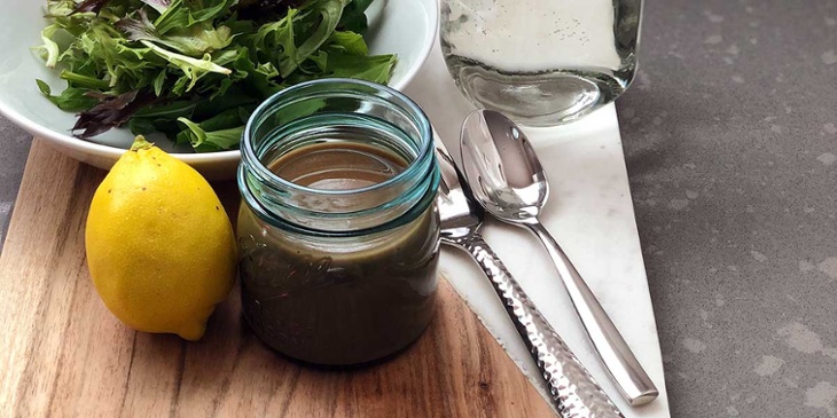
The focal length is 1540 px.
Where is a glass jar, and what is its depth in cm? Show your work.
Location: (336, 223)
Opposite edges: (338, 79), (338, 363)
Span in pixels = 363 - 79 = 284 px
Physical span ≈ 10.3 cm
Distance = focal length × physical span / span in pixels = 1540 × 10.3 / 284 = 55.9 cm
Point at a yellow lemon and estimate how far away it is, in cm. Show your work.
Location: (158, 244)
Opposite edges: (138, 136), (181, 336)
Span in pixels = √((181 - 138)² + (336 - 136)²) = 205 px
Physical span ≈ 7.3 cm
Distance = focal length × physical span / span in pixels = 1540 × 7.3 / 205 = 54.8 cm
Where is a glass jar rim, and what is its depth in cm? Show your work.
Location: (337, 83)
Opposite edges: (243, 137), (431, 131)
Span in pixels = √((431 - 243)² + (137 - 131)²) = 188 px
Physical span ≈ 6.6 cm
Distance = focal length × physical span / span in pixels = 1540 × 6.6 / 188 = 54.1 cm
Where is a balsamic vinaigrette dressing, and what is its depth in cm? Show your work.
Location: (345, 273)
Opposite edges: (329, 364), (359, 144)
Span in pixels = √((359 - 329)² + (364 - 144)²) = 222 px
Physical span ≈ 8.1 cm
Distance = focal length × physical span / span in pixels = 1540 × 8.1 / 222 = 56.2 cm
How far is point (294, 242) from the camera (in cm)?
54.4
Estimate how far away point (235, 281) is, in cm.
58.7
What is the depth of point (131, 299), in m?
0.554
